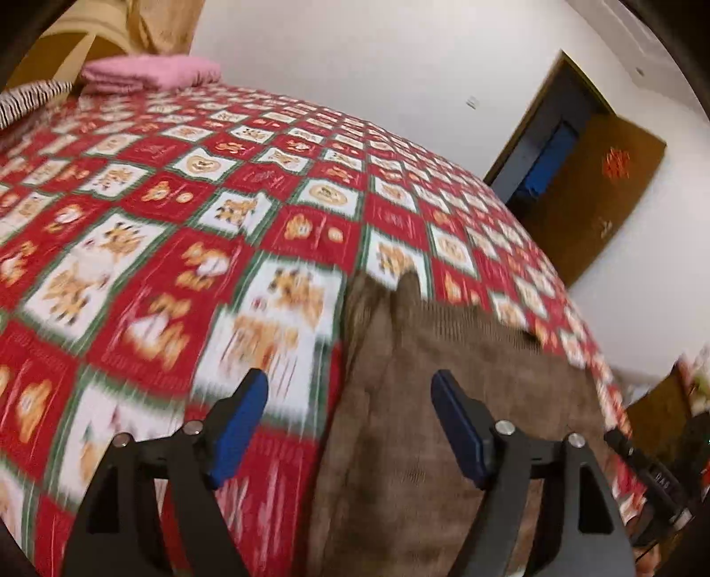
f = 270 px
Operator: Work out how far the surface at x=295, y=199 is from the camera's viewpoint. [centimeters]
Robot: 31.8 centimeters
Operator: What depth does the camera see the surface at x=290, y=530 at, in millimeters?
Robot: 101 millimeters
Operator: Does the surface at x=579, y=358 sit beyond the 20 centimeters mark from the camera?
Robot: yes
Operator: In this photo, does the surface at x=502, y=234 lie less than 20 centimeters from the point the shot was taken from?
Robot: no
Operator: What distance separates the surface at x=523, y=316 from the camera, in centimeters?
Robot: 35.3 centimeters
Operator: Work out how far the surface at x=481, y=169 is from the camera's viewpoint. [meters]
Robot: 1.917 meters
